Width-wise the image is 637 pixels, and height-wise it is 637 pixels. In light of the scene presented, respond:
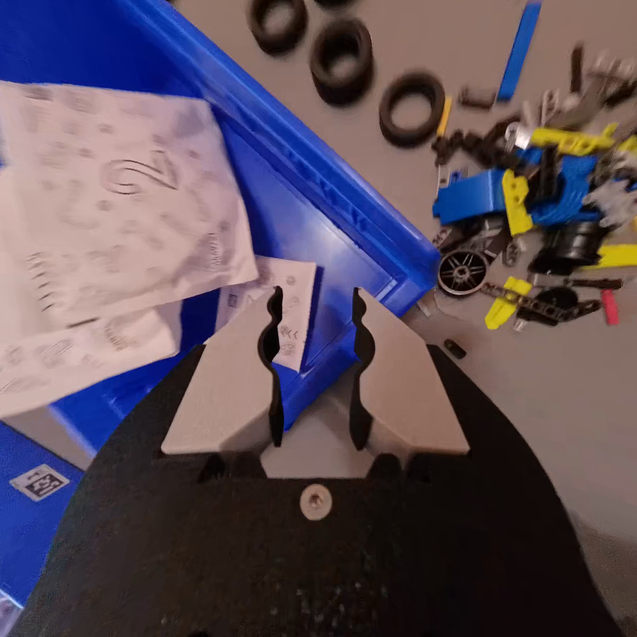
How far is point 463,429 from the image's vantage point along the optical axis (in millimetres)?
67

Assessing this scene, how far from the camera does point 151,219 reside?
169 mm

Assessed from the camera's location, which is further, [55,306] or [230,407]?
[55,306]

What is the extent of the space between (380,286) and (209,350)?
15.1cm

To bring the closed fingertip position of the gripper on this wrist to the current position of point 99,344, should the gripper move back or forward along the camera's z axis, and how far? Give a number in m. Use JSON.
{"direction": "forward", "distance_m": 0.024}

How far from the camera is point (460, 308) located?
20.1cm

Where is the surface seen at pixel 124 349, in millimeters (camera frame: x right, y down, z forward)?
(-126, 20, 174)

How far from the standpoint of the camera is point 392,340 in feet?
0.318

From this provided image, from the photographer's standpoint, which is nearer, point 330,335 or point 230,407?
point 230,407

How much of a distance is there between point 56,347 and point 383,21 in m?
0.318

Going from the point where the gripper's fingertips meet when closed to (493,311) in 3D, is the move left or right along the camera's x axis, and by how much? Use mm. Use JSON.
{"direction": "right", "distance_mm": 127}

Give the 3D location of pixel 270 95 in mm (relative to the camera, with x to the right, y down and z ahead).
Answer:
(-21, -96, 115)

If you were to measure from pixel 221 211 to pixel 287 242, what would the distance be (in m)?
0.056

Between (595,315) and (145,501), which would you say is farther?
(595,315)

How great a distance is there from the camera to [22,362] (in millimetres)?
164

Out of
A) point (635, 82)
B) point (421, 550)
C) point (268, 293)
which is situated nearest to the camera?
point (421, 550)

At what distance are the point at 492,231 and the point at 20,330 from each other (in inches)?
12.21

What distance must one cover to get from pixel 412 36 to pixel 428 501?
276mm

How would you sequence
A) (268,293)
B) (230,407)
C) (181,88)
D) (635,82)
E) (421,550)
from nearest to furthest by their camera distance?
(421,550) < (230,407) < (268,293) < (635,82) < (181,88)

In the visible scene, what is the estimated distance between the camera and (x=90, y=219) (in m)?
0.159

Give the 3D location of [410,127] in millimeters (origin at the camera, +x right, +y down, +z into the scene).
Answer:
(67, -139, 195)

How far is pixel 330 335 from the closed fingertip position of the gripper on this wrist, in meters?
0.078

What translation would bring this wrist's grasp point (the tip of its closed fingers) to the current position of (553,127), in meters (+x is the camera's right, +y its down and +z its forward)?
(0.143, -0.102, 0.011)

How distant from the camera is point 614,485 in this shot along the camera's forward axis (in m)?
0.191

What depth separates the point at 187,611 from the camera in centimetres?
3.8

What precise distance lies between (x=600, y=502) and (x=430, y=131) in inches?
11.52

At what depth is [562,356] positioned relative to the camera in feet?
0.621
